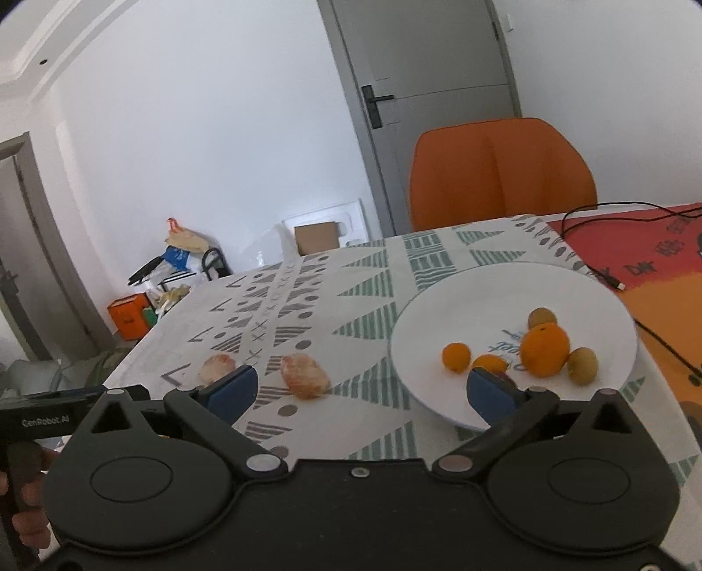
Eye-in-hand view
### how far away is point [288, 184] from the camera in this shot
About 1729 mm from the camera.

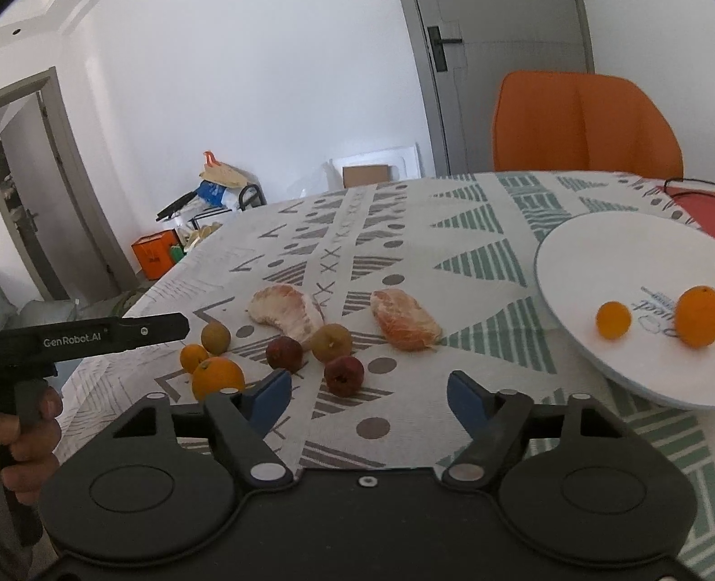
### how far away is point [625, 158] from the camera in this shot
About 535 mm from the camera.

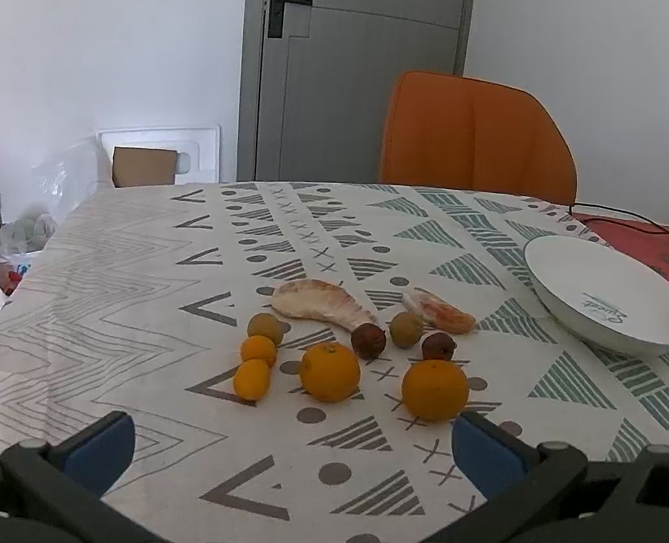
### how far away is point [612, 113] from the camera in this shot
About 1116 mm from the camera.

